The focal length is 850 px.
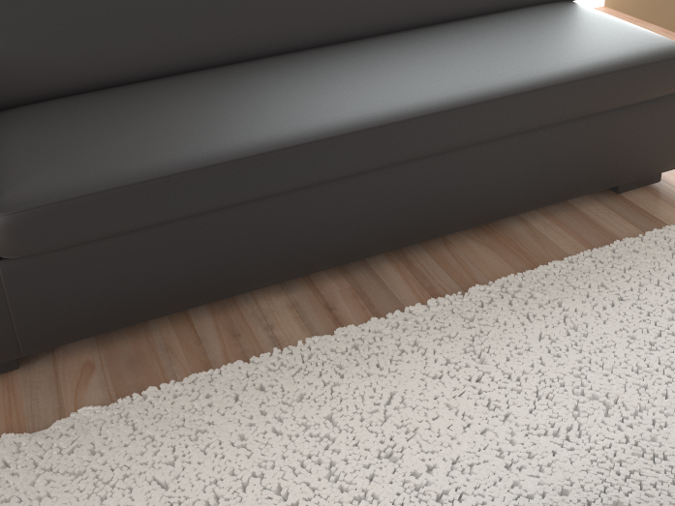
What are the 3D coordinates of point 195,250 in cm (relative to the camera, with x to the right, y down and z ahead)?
(-35, -1, 212)

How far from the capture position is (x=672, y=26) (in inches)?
152

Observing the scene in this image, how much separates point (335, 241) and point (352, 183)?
17 centimetres

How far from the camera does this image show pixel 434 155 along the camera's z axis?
2273 millimetres

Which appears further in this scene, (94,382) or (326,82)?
(326,82)

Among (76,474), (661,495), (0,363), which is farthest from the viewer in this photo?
(0,363)

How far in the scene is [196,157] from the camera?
6.58 ft

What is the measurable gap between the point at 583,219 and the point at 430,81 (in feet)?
2.16

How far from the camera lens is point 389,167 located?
7.33 ft

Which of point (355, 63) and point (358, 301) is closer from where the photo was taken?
point (358, 301)

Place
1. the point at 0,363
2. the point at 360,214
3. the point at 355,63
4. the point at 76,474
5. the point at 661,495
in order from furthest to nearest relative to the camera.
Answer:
1. the point at 355,63
2. the point at 360,214
3. the point at 0,363
4. the point at 76,474
5. the point at 661,495

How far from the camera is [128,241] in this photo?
2.04 meters

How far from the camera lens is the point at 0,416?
2009mm

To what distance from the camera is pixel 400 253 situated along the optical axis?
246 cm

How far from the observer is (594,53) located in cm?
240

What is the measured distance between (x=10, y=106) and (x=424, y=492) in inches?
58.4

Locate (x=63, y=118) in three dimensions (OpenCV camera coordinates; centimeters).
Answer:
(-72, -35, 222)

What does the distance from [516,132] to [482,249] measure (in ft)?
1.17

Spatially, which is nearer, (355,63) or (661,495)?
(661,495)

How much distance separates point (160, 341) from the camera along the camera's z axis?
2199mm

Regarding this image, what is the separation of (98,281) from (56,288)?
0.31ft

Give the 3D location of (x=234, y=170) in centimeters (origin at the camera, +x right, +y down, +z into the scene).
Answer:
(-24, -20, 202)

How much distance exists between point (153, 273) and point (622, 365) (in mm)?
1111
